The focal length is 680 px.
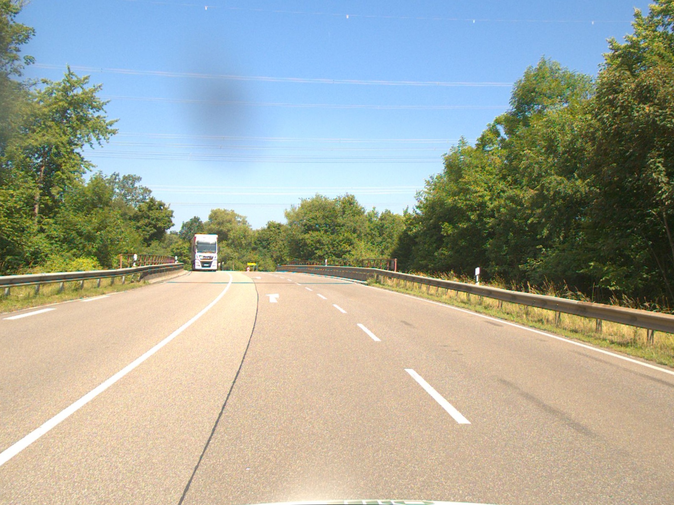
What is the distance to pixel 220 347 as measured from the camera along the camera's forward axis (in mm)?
10968

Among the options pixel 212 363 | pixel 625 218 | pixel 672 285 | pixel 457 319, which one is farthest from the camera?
pixel 625 218

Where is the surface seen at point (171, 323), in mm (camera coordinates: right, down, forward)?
(-3525, 1441, 14529)

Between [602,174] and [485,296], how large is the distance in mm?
4987

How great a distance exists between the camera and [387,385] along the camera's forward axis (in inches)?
315

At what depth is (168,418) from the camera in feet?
20.9

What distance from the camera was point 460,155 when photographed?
36.1 meters

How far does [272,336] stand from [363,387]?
4972 mm

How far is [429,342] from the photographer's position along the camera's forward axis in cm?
1180

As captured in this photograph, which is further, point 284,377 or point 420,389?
point 284,377

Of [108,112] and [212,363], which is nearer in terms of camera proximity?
[212,363]

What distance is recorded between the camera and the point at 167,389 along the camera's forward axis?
24.9ft

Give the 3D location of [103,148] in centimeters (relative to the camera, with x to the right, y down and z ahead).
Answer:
(-1510, -643, 4409)

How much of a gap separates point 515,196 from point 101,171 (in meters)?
25.5

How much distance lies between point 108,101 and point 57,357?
37155mm

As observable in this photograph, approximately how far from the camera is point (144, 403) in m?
6.92

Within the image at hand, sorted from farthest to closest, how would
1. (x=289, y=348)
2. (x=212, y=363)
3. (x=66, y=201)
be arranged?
1. (x=66, y=201)
2. (x=289, y=348)
3. (x=212, y=363)

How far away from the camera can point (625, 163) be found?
59.4 feet

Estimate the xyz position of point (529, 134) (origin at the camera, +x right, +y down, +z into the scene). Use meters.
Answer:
(9.53, -5.58, 33.48)

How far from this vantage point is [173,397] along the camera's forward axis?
23.6 ft

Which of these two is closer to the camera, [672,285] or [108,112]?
[672,285]

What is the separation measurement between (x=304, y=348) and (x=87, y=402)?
14.8 feet

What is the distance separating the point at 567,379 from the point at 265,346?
4.85 metres
